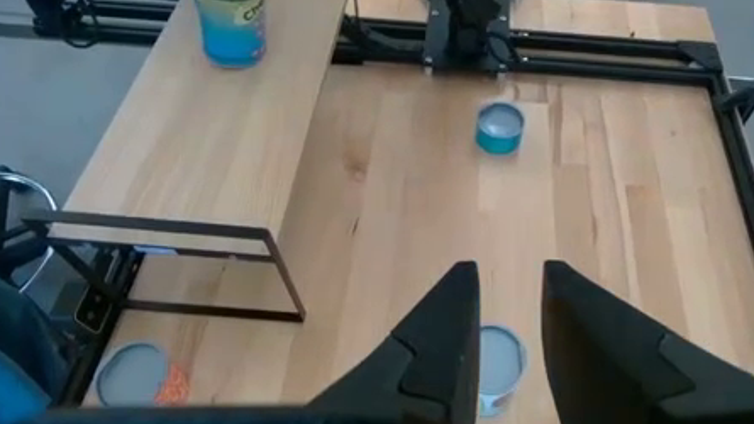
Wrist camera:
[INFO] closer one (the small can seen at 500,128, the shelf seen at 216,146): shelf
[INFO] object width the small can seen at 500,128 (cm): 6.2
